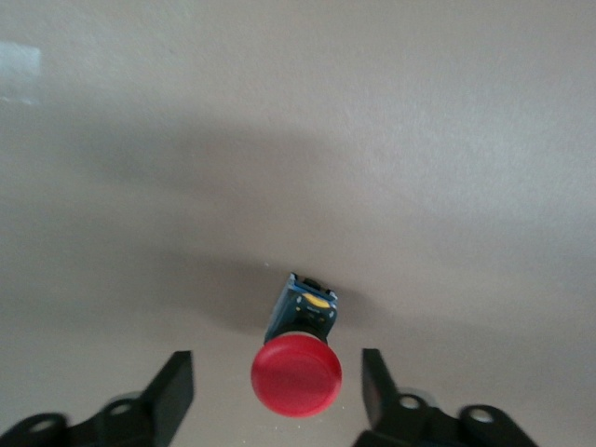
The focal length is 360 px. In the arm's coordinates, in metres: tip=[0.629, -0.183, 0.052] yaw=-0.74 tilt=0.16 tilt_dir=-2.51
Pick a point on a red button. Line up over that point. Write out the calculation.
Red button: at (296, 377)
Going straight down, the gripper lands at: (278, 364)
Offset right in the picture ≈ 0.009 m
Offset up in the picture ≈ 0.004 m
Picture right, in the arm's axes = (cos(yaw), sin(yaw)) = (cos(-0.74), sin(-0.74)) = (0.738, -0.674)
Picture up, in the arm's axes = (-sin(yaw), cos(yaw)) = (0.674, 0.738)
Move = offset right · picture right + offset up · picture up = 0.009 · (0.738, -0.674) + 0.004 · (0.674, 0.738) = (0.009, -0.003) m
Goal = tip + move = (0.629, -0.183) + (0.009, -0.003) = (0.638, -0.186) m
Distance to move = √(0.009² + (-0.003)²) = 0.009 m
Already lined up (within 0.02 m)? 0.009 < 0.02, so yes
